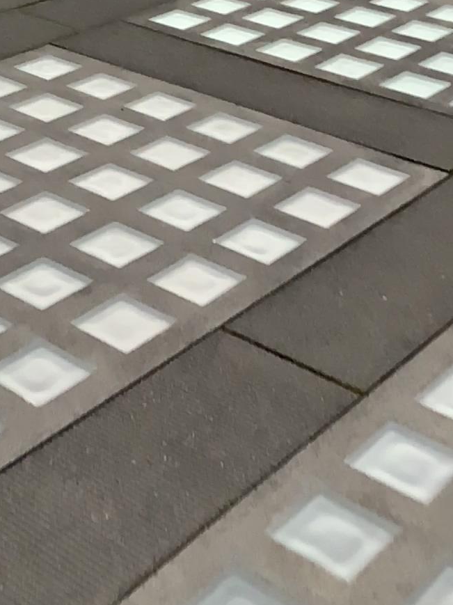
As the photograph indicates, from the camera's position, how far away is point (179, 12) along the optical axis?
4570mm

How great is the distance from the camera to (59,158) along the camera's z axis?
3.35 m

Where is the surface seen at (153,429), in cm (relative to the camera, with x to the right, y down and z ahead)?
(-15, 26, 224)

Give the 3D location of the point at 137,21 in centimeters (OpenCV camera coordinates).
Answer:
(-36, -113, 445)

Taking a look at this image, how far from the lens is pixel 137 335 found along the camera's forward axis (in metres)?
2.54

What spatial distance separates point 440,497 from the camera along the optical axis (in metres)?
2.13

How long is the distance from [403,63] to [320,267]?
1.62m

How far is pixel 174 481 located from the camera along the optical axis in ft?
6.91

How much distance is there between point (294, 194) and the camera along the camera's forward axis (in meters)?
3.21

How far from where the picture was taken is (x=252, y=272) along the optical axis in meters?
2.79

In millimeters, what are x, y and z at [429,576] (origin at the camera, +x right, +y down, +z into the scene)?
(353, 475, 1948)

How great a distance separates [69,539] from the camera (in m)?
1.96

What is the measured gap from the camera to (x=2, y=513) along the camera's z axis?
2.01 m
